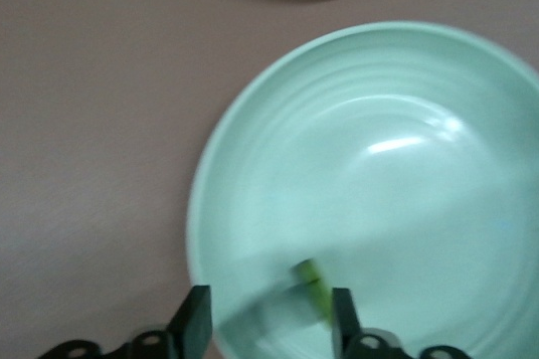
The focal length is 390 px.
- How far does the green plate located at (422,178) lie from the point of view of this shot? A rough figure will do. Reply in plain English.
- 208 millimetres or so.
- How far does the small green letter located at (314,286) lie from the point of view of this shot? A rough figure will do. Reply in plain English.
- 197 millimetres or so.
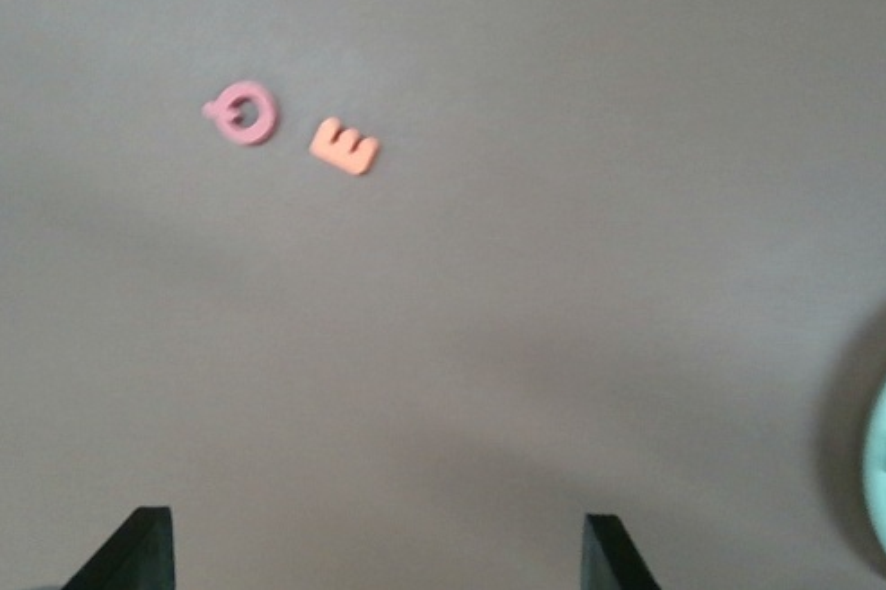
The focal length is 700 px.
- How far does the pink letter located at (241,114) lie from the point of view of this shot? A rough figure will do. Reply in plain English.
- 387 millimetres or so.
